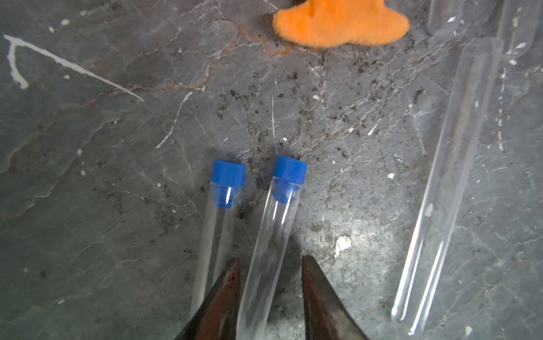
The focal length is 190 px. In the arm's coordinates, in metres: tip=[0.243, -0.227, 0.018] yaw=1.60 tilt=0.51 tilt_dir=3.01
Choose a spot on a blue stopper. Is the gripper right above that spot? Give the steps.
Blue stopper: at (291, 169)
Spot straight below the gripper: (270, 263)
Gap right in the picture ≈ 0.010 m
Gap up in the picture ≈ 0.047 m
Picture right, in the arm's axes = (cos(yaw), sin(yaw)) = (cos(1.60), sin(1.60)) = (-0.029, 1.000)
Picture up, in the arm's axes = (-sin(yaw), cos(yaw)) = (-1.000, -0.029)
Move = gap right × picture right + gap up × picture up = 0.010 × (-0.029, 1.000) + 0.047 × (-1.000, -0.029) = (-0.047, 0.009) m
Target = tip + move = (0.243, -0.227) + (-0.047, 0.009) = (0.196, -0.218) m
Distance to move = √((-0.047)² + 0.009²) = 0.048 m
Lined up (within 0.02 m)? 0.048 ≥ 0.02, so no
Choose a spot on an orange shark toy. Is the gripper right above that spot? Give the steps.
Orange shark toy: at (321, 23)
Spot straight below the gripper: (270, 263)
Gap right in the picture ≈ 0.021 m
Gap up in the picture ≈ 0.108 m
Picture right, in the arm's axes = (cos(yaw), sin(yaw)) = (cos(1.60), sin(1.60)) = (-0.029, 1.000)
Picture up, in the arm's axes = (-sin(yaw), cos(yaw)) = (-1.000, -0.029)
Move = gap right × picture right + gap up × picture up = 0.021 × (-0.029, 1.000) + 0.108 × (-1.000, -0.029) = (-0.109, 0.018) m
Target = tip + move = (0.243, -0.227) + (-0.109, 0.018) = (0.134, -0.209) m
Distance to move = √((-0.109)² + 0.018²) = 0.110 m
Lined up (within 0.02 m)? 0.110 ≥ 0.02, so no
